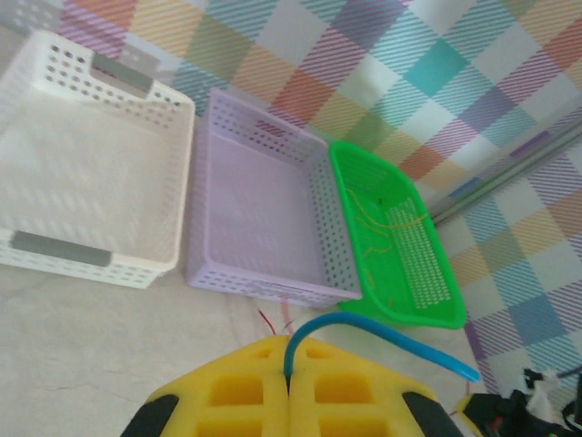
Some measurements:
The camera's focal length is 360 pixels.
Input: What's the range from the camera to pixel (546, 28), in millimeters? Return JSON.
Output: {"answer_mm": 602}
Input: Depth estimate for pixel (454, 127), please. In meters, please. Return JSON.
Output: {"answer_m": 0.763}
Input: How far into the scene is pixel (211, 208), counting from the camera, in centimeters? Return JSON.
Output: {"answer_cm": 55.3}
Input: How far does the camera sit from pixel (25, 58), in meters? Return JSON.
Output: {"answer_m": 0.416}
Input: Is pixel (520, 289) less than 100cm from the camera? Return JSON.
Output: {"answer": true}
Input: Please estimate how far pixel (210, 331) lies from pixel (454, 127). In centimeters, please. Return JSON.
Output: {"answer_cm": 65.0}
